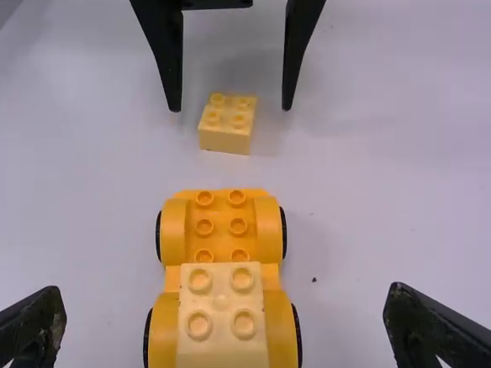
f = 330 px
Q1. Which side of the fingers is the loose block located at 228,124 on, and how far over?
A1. Right by 0.2 cm.

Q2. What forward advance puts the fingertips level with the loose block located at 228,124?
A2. 12.3 cm.

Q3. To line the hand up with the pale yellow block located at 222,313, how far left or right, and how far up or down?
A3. Left by 0.1 cm / down by 2.1 cm.

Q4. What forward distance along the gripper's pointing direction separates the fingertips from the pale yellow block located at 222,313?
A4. 1.5 cm.

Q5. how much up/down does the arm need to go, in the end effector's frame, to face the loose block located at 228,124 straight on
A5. Up by 1.8 cm.

